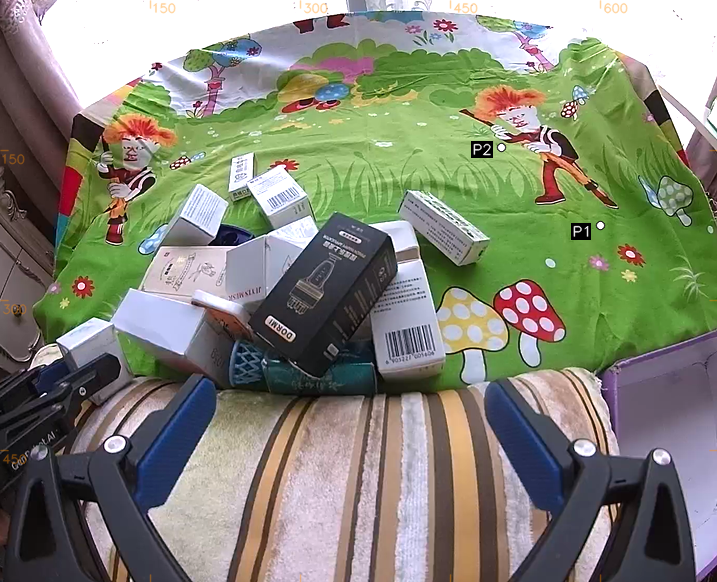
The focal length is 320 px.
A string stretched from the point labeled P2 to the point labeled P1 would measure 15.5 centimetres.
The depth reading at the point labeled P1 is 25.7 centimetres.
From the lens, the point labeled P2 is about 34.0 centimetres away.
